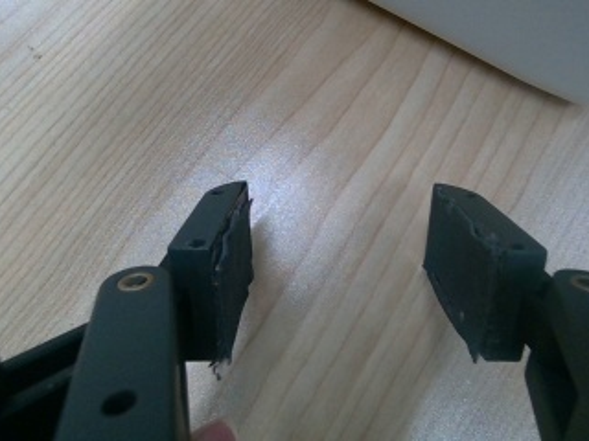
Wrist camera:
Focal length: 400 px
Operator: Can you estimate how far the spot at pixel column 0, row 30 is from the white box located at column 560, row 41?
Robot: 17.3 centimetres
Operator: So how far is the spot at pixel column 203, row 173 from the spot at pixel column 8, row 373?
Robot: 7.2 centimetres
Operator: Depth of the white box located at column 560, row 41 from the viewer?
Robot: 10.4 centimetres
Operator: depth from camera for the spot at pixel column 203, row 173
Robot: 12.3 centimetres
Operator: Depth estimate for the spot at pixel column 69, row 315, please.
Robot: 11.4 centimetres
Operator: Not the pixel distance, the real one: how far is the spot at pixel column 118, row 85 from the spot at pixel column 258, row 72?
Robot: 4.5 centimetres
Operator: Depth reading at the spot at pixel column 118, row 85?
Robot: 13.1 centimetres
